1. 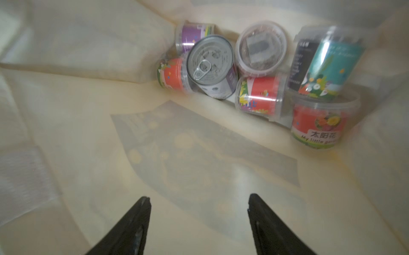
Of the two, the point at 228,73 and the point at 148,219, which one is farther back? point at 228,73
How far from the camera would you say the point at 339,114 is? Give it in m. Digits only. 0.166
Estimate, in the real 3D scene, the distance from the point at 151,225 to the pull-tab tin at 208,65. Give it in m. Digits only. 0.205
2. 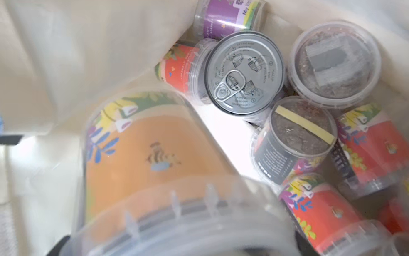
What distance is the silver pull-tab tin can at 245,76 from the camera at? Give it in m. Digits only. 0.263
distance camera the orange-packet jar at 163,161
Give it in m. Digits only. 0.091
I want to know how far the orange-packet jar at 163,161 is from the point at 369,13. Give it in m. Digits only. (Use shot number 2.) 0.208
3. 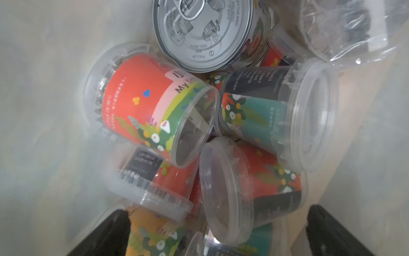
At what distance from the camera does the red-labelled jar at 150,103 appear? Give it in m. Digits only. 0.134
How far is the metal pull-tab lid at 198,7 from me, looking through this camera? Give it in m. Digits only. 0.139
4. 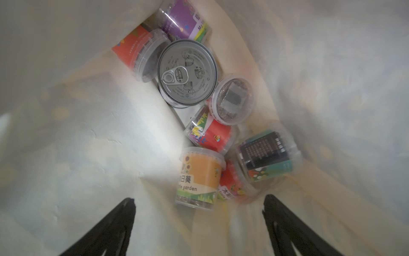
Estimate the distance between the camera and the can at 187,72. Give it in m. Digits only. 0.180
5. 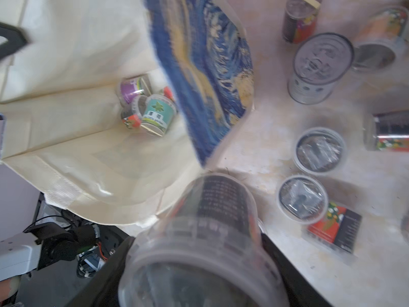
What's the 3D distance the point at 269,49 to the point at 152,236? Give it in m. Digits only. 0.416
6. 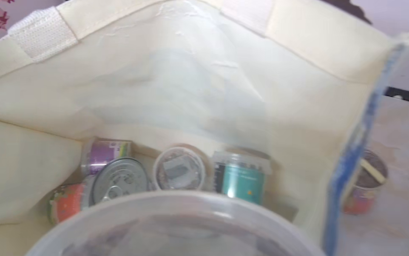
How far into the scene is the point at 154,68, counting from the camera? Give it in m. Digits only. 0.273
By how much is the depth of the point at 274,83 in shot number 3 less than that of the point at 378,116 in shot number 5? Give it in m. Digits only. 0.133
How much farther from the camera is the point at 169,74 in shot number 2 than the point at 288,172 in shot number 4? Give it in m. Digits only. 0.118
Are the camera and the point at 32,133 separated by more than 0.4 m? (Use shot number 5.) No.
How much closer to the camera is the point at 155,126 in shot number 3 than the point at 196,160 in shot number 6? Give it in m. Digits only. 0.236
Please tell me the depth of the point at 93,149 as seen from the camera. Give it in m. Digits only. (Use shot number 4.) 0.168
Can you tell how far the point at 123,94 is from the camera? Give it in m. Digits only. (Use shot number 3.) 0.139
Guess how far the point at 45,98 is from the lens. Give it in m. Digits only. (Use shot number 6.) 0.260
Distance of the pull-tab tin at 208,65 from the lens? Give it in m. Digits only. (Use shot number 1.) 0.220
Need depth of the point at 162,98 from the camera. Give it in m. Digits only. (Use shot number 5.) 0.367
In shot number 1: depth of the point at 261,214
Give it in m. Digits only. 0.077
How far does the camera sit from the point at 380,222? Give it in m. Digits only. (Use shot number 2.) 0.230
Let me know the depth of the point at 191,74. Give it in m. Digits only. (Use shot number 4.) 0.182
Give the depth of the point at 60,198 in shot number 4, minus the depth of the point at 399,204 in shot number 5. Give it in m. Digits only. -0.136
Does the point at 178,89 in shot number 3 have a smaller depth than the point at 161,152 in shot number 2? No.
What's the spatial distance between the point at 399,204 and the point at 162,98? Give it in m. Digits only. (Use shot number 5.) 0.440
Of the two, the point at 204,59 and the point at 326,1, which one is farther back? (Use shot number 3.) point at 204,59
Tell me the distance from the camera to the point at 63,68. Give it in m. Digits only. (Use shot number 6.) 0.228
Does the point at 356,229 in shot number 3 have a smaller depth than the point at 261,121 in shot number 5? Yes.
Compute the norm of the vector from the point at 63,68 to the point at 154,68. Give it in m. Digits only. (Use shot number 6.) 0.084
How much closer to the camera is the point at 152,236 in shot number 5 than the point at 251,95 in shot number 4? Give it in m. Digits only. 0.141
